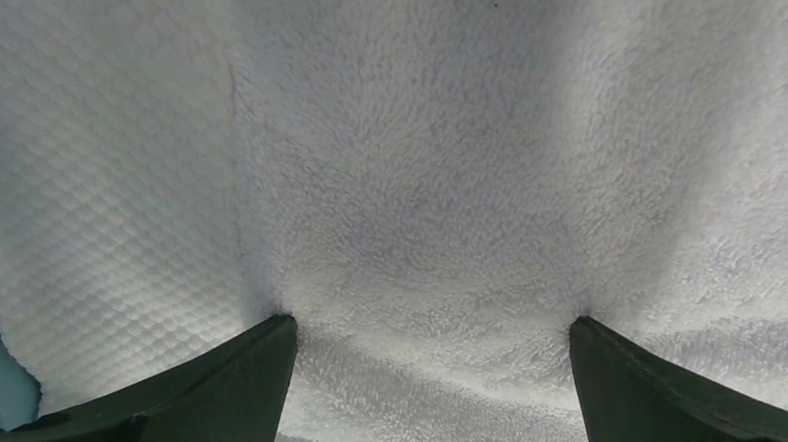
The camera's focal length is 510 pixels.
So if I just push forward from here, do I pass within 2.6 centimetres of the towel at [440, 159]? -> no
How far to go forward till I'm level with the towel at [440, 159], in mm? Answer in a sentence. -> Along where the gripper points, the separation between its tips and the towel at [440, 159] is 12 millimetres.
